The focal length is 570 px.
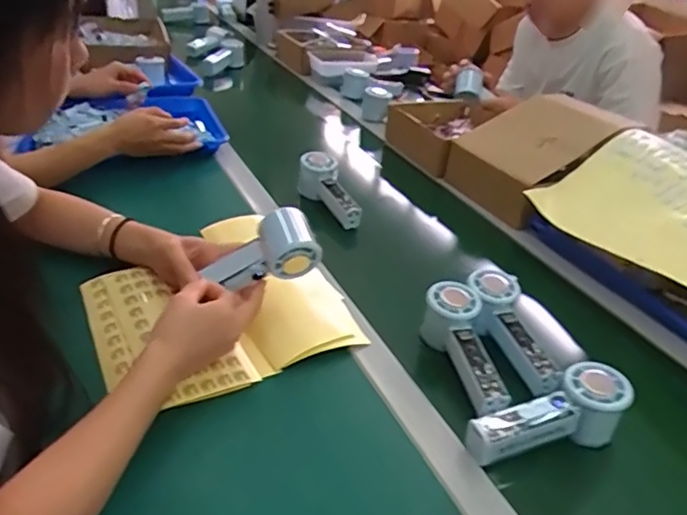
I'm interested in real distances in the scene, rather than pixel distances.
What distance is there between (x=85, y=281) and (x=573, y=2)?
3.963ft

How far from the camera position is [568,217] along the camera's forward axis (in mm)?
761

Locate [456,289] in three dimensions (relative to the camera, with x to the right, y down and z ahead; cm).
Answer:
(12.4, 3.5, 62.9)

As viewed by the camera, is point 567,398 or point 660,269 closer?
point 567,398

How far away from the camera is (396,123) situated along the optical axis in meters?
1.074

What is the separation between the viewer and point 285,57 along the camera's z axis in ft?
5.149

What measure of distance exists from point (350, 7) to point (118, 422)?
5.038 feet

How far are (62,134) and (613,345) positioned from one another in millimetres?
907

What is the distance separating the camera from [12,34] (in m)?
0.368

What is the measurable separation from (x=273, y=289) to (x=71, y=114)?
62.3 cm

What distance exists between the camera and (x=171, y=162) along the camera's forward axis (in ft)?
3.116

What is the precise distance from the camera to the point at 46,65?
38.8 centimetres

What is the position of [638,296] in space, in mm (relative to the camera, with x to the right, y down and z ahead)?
(372, 49, 724)

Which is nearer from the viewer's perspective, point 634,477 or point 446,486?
point 446,486

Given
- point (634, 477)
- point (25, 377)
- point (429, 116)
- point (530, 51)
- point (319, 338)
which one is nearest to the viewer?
point (25, 377)

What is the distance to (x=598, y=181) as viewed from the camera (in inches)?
31.31

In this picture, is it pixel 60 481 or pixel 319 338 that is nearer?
pixel 60 481

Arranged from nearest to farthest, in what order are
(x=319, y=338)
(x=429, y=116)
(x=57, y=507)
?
(x=57, y=507), (x=319, y=338), (x=429, y=116)

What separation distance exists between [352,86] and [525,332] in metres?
0.853

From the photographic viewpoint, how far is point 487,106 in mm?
1199

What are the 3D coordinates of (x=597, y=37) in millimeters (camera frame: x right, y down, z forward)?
(549, -477, 1243)

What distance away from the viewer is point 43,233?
742 mm

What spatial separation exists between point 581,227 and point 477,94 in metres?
0.569
